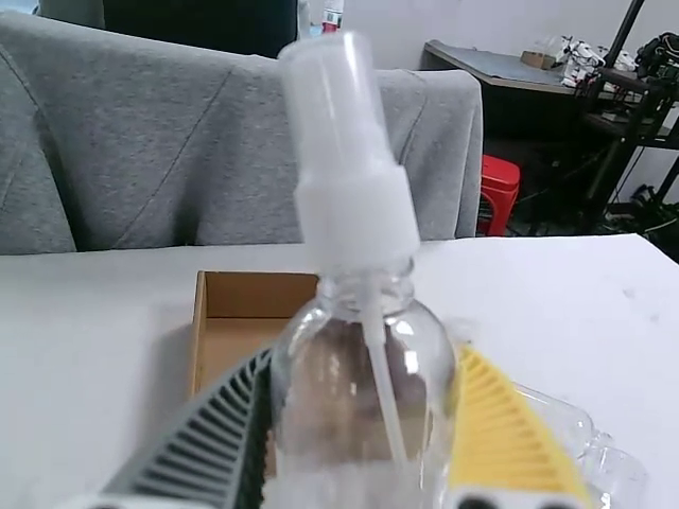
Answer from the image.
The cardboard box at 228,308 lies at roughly 17 inches from the camera.
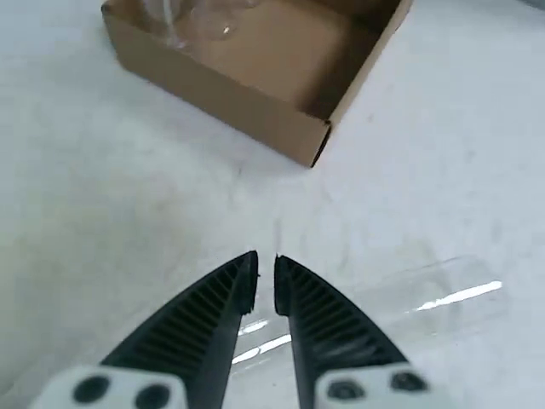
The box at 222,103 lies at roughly 10 inches from the camera.
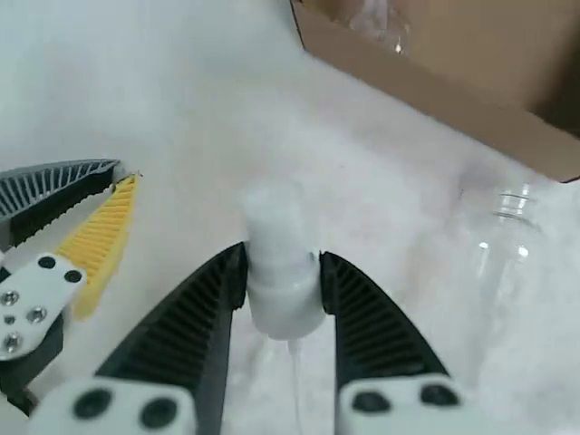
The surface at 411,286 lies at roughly 8 inches from the camera.
